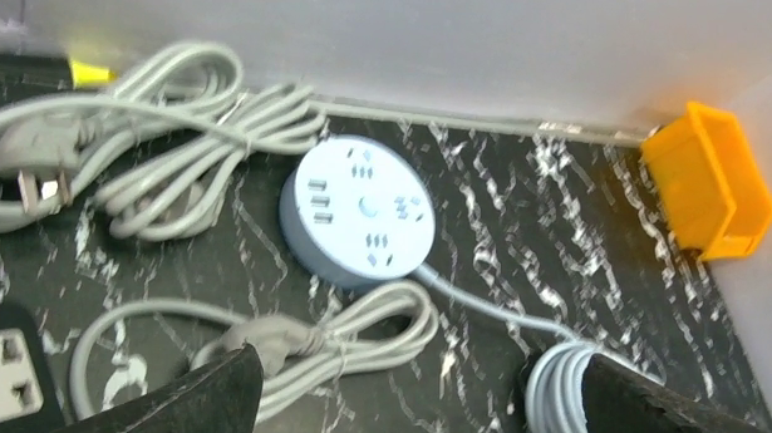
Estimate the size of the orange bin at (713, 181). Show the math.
Actual span ≈ 19.3 cm
Opposite edges: (679, 117), (741, 258)
Span in the image = √((741 − 679)² + (258 − 117)²) = 154 px
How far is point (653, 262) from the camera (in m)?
0.62
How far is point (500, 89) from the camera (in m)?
0.51
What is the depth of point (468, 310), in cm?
43.5
